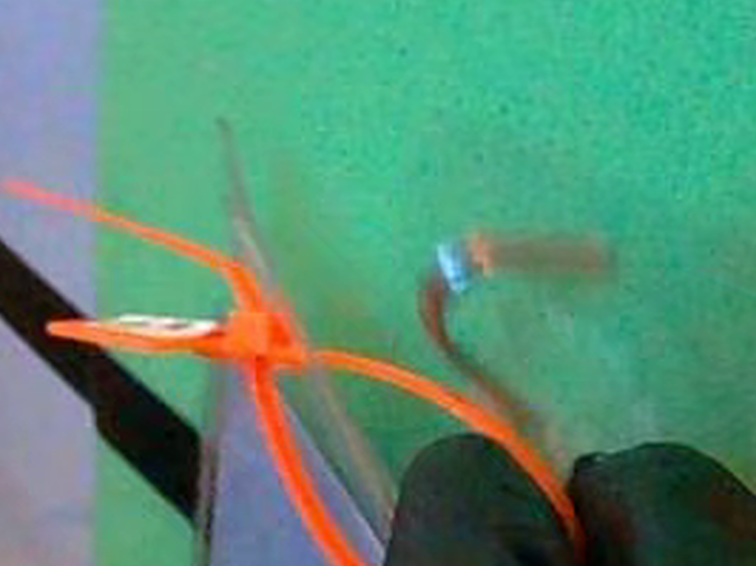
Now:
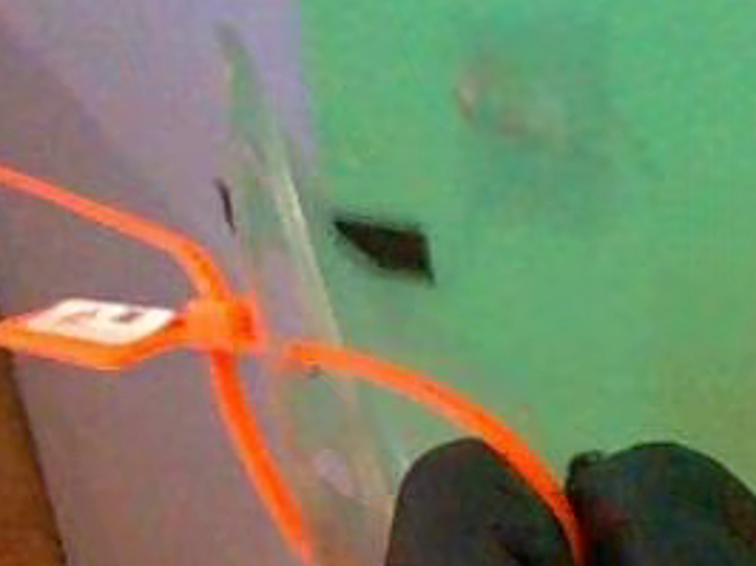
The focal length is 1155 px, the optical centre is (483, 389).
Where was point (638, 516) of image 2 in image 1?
on the gripper
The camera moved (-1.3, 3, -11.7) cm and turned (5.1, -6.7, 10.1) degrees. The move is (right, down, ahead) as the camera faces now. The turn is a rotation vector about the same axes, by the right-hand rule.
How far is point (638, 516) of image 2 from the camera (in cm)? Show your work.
In image 1: it moves with the camera, so can't triangulate
Depth: about 8.2 cm
